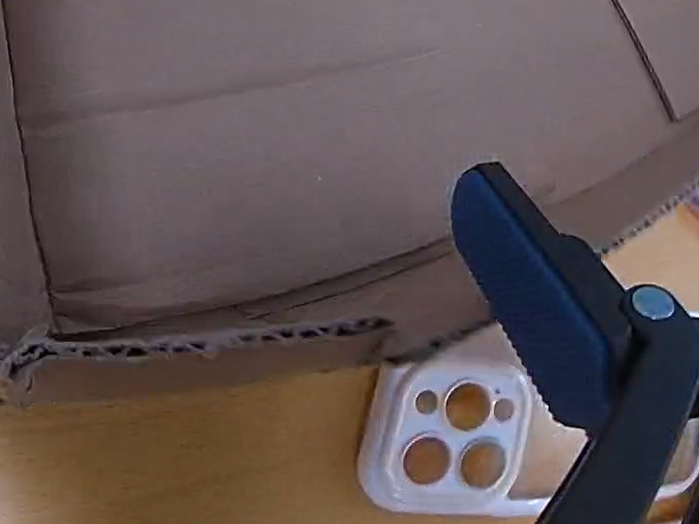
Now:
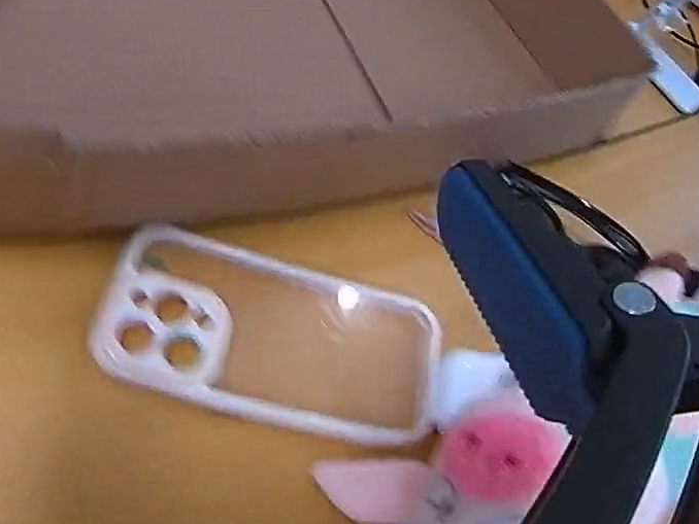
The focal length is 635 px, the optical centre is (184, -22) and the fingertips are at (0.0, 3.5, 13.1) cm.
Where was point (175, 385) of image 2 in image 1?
[473, 505]
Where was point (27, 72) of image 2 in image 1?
[162, 19]
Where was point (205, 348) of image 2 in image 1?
[505, 447]
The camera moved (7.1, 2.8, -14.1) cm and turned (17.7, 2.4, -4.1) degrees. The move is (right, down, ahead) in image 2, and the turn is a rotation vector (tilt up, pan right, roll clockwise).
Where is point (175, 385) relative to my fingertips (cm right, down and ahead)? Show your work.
In image 1: (473, 505)
Lens distortion: too large to triangulate
Estimated depth ≈ 20.6 cm
Right of the camera ≈ -0.4 cm
Down from the camera ≈ 15.6 cm
Offset = (right, down, depth) - fingertips = (-0.4, 15.6, 20.6) - (0.0, 3.5, 13.1) = (-0.4, 12.1, 7.5) cm
Would closing now pinch that exact spot? no
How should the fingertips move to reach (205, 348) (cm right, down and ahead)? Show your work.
In image 1: (505, 447)
Lens distortion: too large to triangulate
Estimated depth ≈ 22.4 cm
Right of the camera ≈ 0.8 cm
Down from the camera ≈ 14.9 cm
Offset = (right, down, depth) - fingertips = (0.8, 14.9, 22.4) - (0.0, 3.5, 13.1) = (0.8, 11.4, 9.3) cm
Would closing now pinch that exact spot? no
